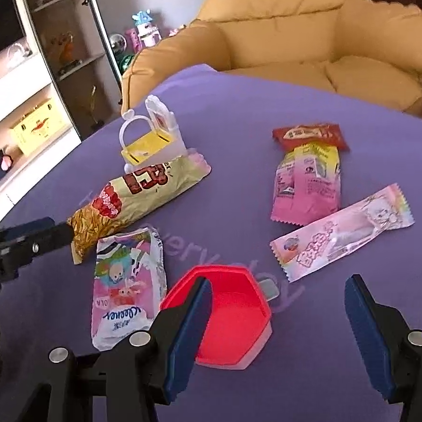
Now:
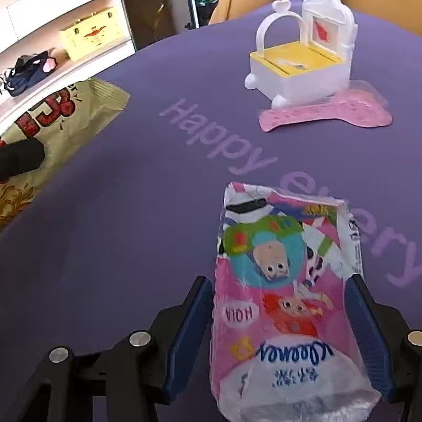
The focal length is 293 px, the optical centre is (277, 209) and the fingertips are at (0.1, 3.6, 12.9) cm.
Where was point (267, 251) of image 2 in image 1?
[114, 268]
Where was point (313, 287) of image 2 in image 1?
[135, 279]
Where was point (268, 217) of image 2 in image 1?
[117, 251]
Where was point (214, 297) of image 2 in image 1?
[96, 296]
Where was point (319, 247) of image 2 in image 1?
[138, 256]
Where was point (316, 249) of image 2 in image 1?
[136, 258]
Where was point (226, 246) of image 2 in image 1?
[98, 272]
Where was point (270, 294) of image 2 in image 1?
[115, 289]
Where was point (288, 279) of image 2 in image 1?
[123, 279]
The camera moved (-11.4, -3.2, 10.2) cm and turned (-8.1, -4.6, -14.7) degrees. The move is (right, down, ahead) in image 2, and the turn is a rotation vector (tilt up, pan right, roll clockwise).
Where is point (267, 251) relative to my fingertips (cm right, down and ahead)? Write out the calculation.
Match in image 1: (114, 268)
Lens distortion: too large to triangulate
Estimated depth: about 12.1 cm
Right of the camera = (x - centre x) * depth / focal length = (267 - 277) * 12.1 / 293 = -0.4 cm
Down from the camera = (y - centre y) * depth / focal length = (251 - 209) * 12.1 / 293 = 1.7 cm
From the fingertips = (right, down, depth) - fingertips = (-0.4, 1.7, 12.1) - (0.1, 3.6, 12.9) = (-0.5, -1.9, -0.8) cm
Is that point where the fingertips would close? no
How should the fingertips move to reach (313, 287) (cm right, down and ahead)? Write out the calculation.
Match in image 1: (135, 279)
Lens distortion: too large to triangulate
Estimated depth: about 11.3 cm
Right of the camera = (x - centre x) * depth / focal length = (313 - 277) * 11.3 / 293 = 1.4 cm
Down from the camera = (y - centre y) * depth / focal length = (287 - 209) * 11.3 / 293 = 3.0 cm
From the fingertips = (right, down, depth) - fingertips = (1.4, 3.0, 11.3) - (0.1, 3.6, 12.9) = (1.3, -0.6, -1.6) cm
Is that point where the fingertips would close? yes
